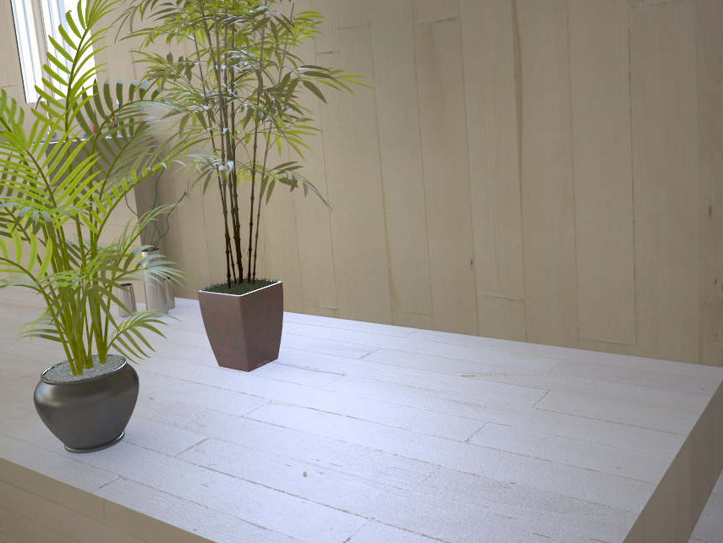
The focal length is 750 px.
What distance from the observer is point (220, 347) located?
8.24 feet

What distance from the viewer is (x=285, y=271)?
10.3 ft

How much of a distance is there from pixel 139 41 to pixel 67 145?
71.8 inches

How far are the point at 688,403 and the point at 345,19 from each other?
1718mm

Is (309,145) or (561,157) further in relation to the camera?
(309,145)

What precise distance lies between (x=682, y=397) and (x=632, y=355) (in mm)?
348

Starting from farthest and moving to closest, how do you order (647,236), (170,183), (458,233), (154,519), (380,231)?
(170,183), (380,231), (458,233), (647,236), (154,519)

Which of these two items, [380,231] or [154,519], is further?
[380,231]

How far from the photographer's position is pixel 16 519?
2.01m

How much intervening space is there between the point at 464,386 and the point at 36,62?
117 inches

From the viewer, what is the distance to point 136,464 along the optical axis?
1885 mm

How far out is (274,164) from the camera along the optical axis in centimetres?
304

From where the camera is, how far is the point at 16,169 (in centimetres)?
173

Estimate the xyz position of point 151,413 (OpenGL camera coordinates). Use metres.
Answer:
(-0.60, -0.41, -2.20)

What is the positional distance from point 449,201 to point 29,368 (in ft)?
5.25

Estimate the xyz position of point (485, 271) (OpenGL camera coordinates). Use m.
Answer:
(0.43, 0.00, -2.57)

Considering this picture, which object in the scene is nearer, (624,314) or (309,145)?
(624,314)

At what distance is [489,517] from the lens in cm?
151

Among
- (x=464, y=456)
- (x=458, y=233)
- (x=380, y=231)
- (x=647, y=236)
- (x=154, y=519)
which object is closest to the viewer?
(x=154, y=519)

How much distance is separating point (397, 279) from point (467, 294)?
0.29 meters

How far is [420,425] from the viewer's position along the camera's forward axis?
1964mm

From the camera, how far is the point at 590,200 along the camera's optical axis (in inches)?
90.1

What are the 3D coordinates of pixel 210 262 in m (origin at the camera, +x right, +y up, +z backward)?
(-0.68, 0.04, -3.40)
